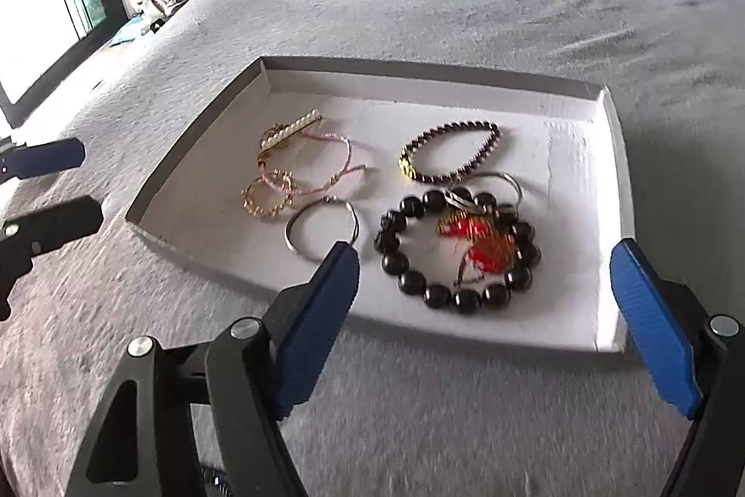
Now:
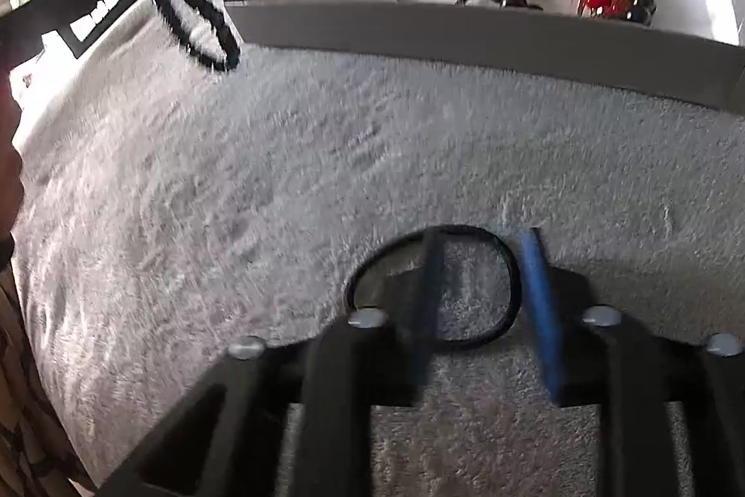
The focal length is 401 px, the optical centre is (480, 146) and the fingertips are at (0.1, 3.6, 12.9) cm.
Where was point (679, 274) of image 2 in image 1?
out of view
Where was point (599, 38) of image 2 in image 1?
[467, 346]
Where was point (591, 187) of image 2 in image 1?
[462, 463]
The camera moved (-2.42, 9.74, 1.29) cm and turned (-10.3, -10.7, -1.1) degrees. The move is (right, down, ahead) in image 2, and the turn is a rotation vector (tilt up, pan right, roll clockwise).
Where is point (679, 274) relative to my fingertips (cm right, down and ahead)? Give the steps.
In image 1: out of view, so can't triangulate
Depth ≈ 11.9 cm
Right of the camera ≈ 6.7 cm
Down from the camera ≈ 4.3 cm
From the fingertips = (right, down, depth) − fingertips = (6.7, 4.3, 11.9) − (0.1, 3.6, 12.9) = (6.6, 0.7, -1.0) cm
Between the fingers? no
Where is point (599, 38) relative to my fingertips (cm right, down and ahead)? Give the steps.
In image 1: (467, 346)
Lens distortion: too large to triangulate
Depth ≈ 15.1 cm
Right of the camera ≈ 4.7 cm
Down from the camera ≈ -4.3 cm
From the fingertips = (right, down, depth) − fingertips = (4.7, -4.3, 15.1) − (0.1, 3.6, 12.9) = (4.6, -7.9, 2.2) cm
Between the fingers? no
